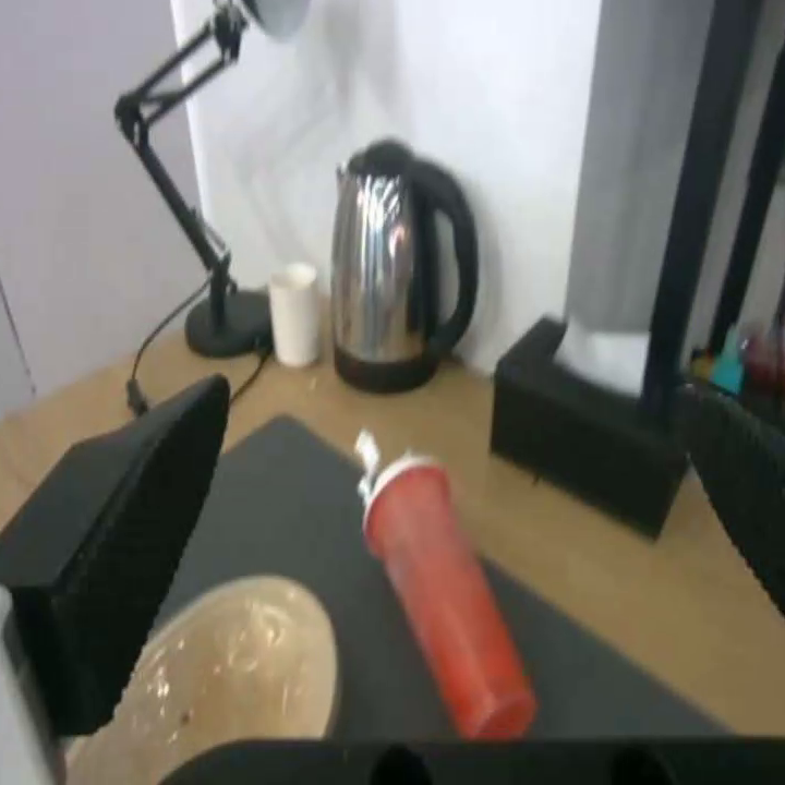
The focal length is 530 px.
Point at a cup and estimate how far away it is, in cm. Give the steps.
Location: (293, 285)
Opposite edges: (272, 317), (319, 313)
Span in pixels = √((319 - 272)² + (317 - 313)²) = 47 px
Real span ≈ 6.6 cm
Distance from the camera = focal length × real span / span in pixels = 530 × 6.6 / 47 = 74.4 cm
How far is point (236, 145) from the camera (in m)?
1.027
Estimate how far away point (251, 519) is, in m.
0.554
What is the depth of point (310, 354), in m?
0.758
